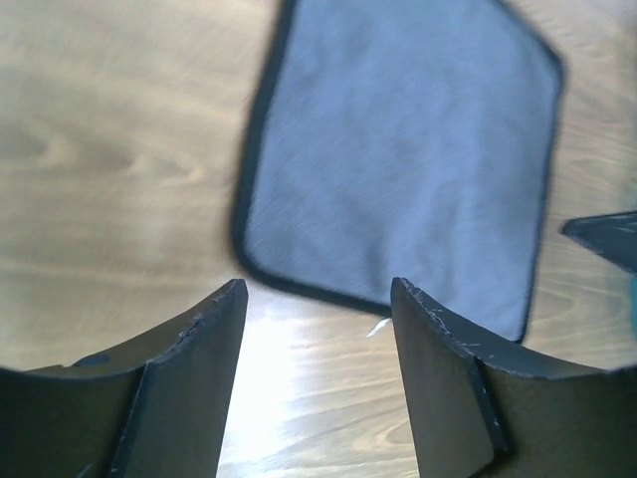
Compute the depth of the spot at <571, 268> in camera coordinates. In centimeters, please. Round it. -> 39 centimeters
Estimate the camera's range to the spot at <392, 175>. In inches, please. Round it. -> 11 inches
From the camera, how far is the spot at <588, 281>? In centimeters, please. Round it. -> 40 centimeters
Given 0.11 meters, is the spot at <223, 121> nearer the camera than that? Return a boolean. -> false
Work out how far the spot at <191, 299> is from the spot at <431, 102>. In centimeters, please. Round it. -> 22 centimeters
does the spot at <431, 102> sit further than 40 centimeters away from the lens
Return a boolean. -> false
